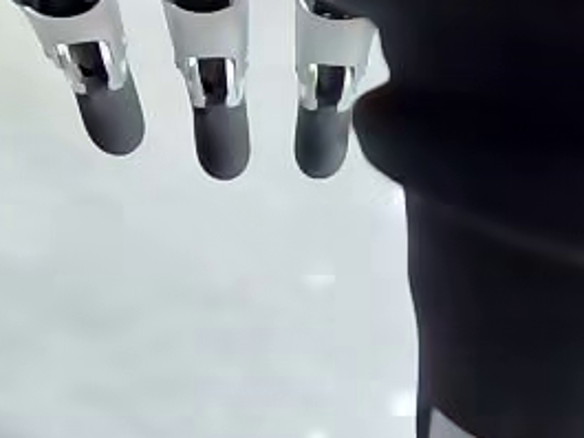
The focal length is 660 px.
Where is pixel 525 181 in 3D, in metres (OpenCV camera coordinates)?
(0.019, -0.003, 0.052)

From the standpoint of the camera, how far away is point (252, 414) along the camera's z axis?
0.516 ft

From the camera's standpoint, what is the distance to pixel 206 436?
154 mm

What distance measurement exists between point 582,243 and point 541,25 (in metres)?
0.02

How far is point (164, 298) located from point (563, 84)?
13.0 cm

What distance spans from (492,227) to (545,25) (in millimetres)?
18

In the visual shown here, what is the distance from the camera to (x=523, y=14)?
0.155ft

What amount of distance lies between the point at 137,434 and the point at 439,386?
9.9 centimetres

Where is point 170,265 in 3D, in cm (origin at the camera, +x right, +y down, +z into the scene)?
(-3.0, 1.2, 16.8)

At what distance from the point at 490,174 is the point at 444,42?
0.01 m

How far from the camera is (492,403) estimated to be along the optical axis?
0.07 meters

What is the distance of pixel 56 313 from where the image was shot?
16.0cm

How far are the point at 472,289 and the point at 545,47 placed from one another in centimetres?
2.4

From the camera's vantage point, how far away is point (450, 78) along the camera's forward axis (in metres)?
0.05

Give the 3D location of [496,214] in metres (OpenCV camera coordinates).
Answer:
(0.017, 0.000, 0.055)

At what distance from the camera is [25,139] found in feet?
0.57

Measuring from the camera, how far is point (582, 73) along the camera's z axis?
0.05m

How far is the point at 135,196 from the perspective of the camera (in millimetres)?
173
